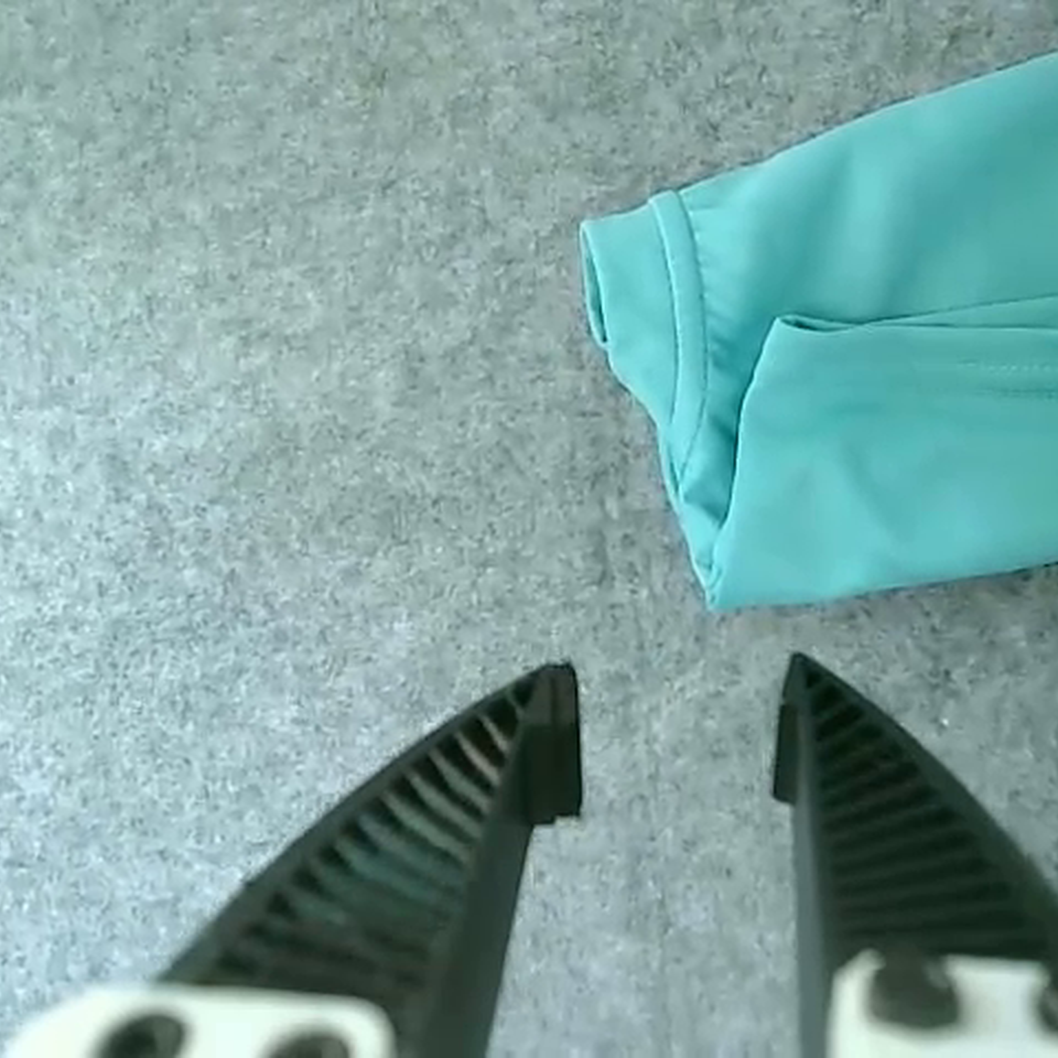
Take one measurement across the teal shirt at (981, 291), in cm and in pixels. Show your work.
Physical size ≈ 12.3 cm
Edges: (956, 87), (1016, 566)
Apparent size = √((1016 - 956)² + (566 - 87)²) = 483 px
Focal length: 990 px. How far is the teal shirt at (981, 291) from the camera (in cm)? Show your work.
Depth = focal length · physical size / apparent size = 990 · 12.3 / 483 = 25.2 cm
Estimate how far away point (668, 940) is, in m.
0.275
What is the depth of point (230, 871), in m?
0.311
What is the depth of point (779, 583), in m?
0.260
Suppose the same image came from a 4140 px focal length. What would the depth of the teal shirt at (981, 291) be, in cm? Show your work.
Depth = focal length · physical size / apparent size = 4140 · 12.3 / 483 = 105.4 cm
